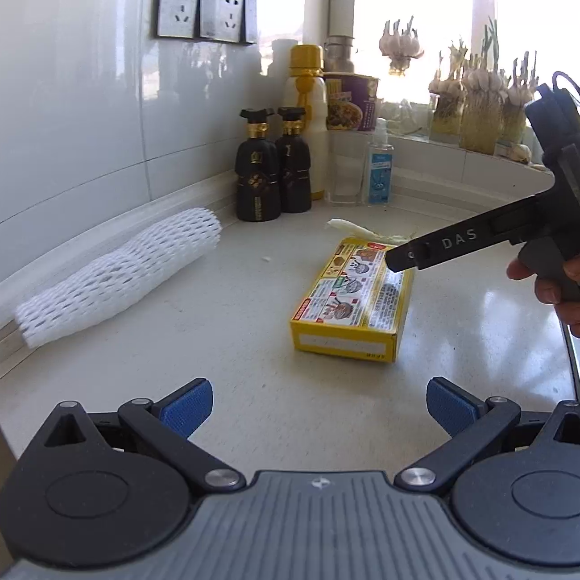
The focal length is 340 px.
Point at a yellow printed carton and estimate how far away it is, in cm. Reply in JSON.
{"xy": [353, 311], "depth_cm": 22.3}
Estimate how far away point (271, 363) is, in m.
0.22
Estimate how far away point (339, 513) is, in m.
0.05
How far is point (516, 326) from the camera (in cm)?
26.1
